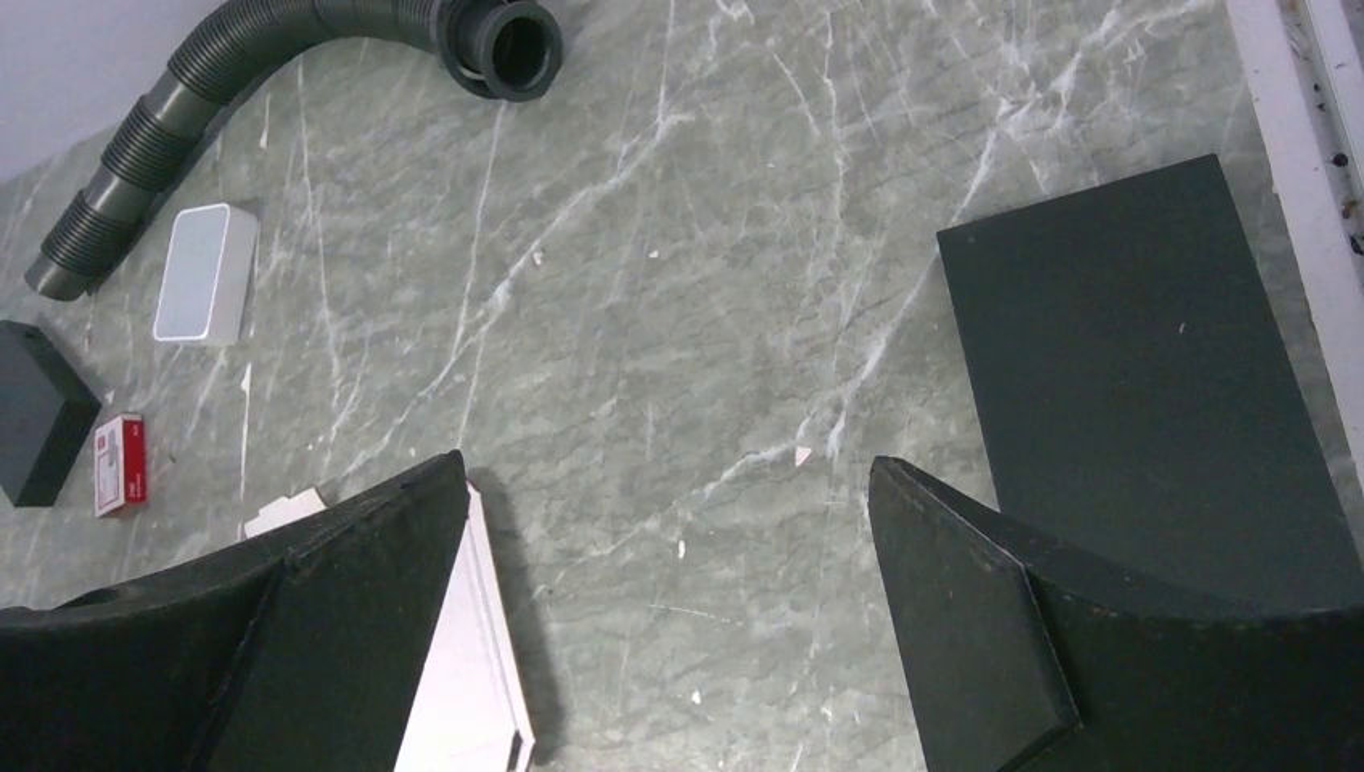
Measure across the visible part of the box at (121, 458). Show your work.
Real span ≈ 7.2 cm
Opposite edges: (121, 415), (121, 507)
Span in the image = 507 - 415 = 92 px
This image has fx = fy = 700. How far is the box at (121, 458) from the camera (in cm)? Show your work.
Depth = focal length * real span / span in the image = 700 * 7.2 / 92 = 54.8 cm
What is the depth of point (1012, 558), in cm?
8.6
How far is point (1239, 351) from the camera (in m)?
0.24
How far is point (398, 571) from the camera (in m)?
0.12
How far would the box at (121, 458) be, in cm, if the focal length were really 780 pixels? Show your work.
Depth = focal length * real span / span in the image = 780 * 7.2 / 92 = 61.0 cm
